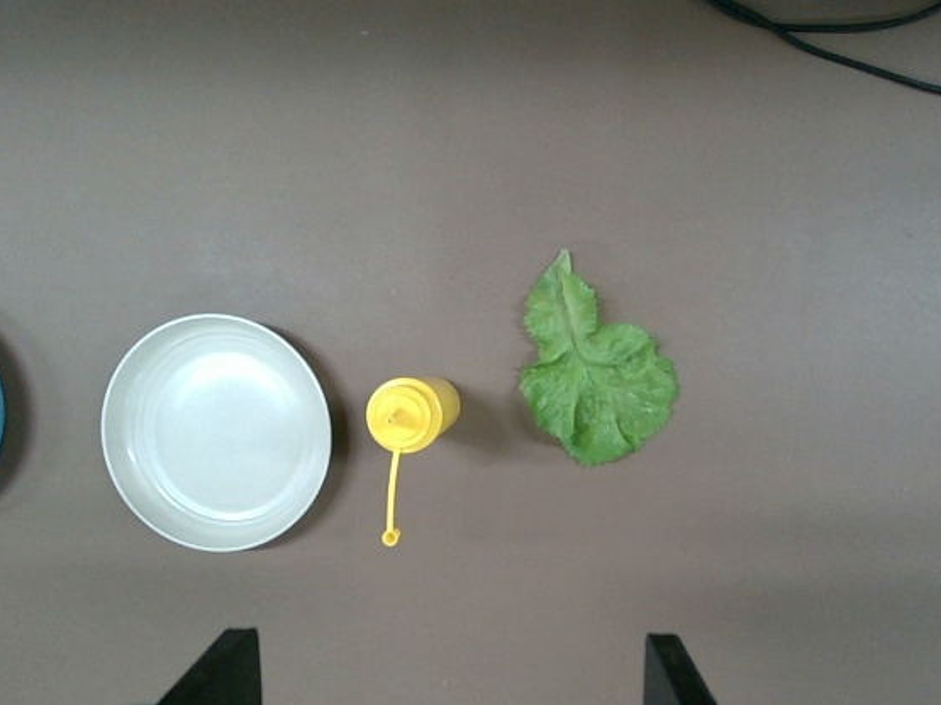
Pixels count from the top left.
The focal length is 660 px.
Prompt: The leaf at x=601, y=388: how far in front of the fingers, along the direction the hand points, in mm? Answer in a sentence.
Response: Depth-wise, along the approach, the leaf at x=601, y=388 lies in front of the fingers by 371 mm.

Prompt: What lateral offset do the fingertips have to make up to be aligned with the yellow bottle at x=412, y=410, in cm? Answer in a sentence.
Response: Compared with the fingertips, the yellow bottle at x=412, y=410 sits off to the side by 4.0 cm left.

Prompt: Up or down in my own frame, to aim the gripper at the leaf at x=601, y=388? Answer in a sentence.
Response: In the gripper frame, pointing straight at the leaf at x=601, y=388 requires the gripper to move up.

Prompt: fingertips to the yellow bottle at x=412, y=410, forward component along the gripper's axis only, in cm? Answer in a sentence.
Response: The axial distance from the jaws to the yellow bottle at x=412, y=410 is 24.1 cm.

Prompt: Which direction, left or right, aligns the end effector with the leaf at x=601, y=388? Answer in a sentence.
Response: Relative to the end effector, the leaf at x=601, y=388 falls on the right.

